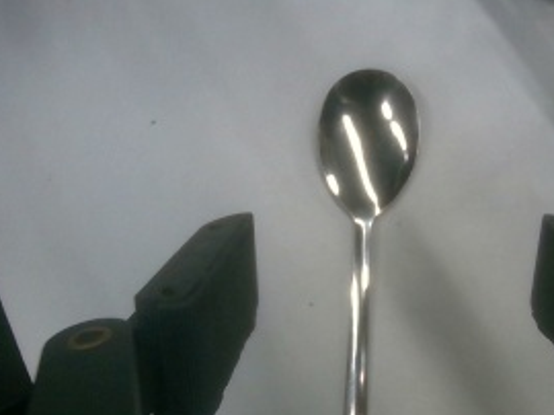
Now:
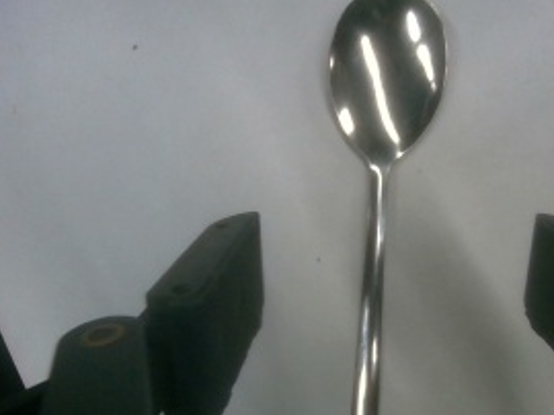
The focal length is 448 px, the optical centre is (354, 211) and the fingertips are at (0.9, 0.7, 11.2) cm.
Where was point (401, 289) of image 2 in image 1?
[388, 320]
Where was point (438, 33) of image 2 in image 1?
[411, 107]
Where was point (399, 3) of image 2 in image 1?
[376, 82]
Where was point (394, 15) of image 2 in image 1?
[373, 93]
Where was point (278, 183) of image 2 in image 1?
[275, 237]
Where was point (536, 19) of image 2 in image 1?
[496, 91]
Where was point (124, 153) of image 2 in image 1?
[140, 209]
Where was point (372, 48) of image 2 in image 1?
[353, 123]
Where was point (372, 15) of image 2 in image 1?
[353, 96]
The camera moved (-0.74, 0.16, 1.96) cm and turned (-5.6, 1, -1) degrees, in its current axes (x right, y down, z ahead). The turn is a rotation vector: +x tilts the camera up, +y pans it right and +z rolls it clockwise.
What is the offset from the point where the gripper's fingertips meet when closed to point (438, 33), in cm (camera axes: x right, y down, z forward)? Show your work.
In image 1: (411, 107)
Lens distortion: small
With the camera's turn undone = (411, 107) rotated by (5.6, -1, 1) degrees = (407, 61)
Disparity in x = 407 - 438 = -31 px
Pixels from centre = 407 - 354 = 53 px
Depth = (focal length * move right - pixels from centre * move ahead) / disparity = (448 * (-0.74) - 53 * 1.96) / (-31) = (-331.52 - 103.88) / (-31) = -435.4 / (-31) = 14.0 cm
Right of the camera = (x - centre x) * depth / focal length = (438 - 354) * 14.0 / 448 = 2.6 cm
Down from the camera = (y - centre y) * depth / focal length = (33 - 211) * 14.0 / 448 = -5.6 cm
Offset = (right, down, depth) - fingertips = (2.6, -5.6, 14.0) - (0.9, 0.7, 11.2) = (1.7, -6.3, 2.8) cm
Between the fingers? no
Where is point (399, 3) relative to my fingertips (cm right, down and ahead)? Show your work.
In image 1: (376, 82)
Lens distortion: small
With the camera's turn undone = (376, 82) rotated by (5.6, -1, 1) degrees = (371, 34)
Disparity in y = 34 - 3 = 31 px
Pixels from centre = 34 - 211 = -177 px
Depth = (focal length * move down - pixels from centre * move ahead) / disparity = (448 * 0.16 - (-177) * 1.96) / 31 = (71.68 - (-346.92)) / 31 = 418.6 / 31 = 13.5 cm
Right of the camera = (x - centre x) * depth / focal length = (399 - 354) * 13.5 / 448 = 1.4 cm
Down from the camera = (y - centre y) * depth / focal length = (3 - 211) * 13.5 / 448 = -6.3 cm
Offset = (right, down, depth) - fingertips = (1.4, -6.3, 13.5) - (0.9, 0.7, 11.2) = (0.5, -7.0, 2.3) cm
Between the fingers? no
